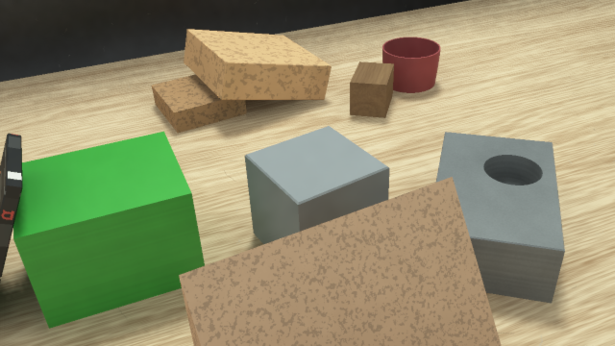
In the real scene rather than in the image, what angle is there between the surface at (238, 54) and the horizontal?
~15 degrees

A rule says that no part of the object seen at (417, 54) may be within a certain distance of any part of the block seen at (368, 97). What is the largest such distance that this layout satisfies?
~0.006 m

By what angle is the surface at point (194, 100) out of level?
~0 degrees

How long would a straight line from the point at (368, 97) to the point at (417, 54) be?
~0.084 m

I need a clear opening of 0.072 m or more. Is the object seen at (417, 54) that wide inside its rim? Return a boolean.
false

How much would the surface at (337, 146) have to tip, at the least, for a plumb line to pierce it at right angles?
~0 degrees

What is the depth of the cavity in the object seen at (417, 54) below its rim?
~0.021 m

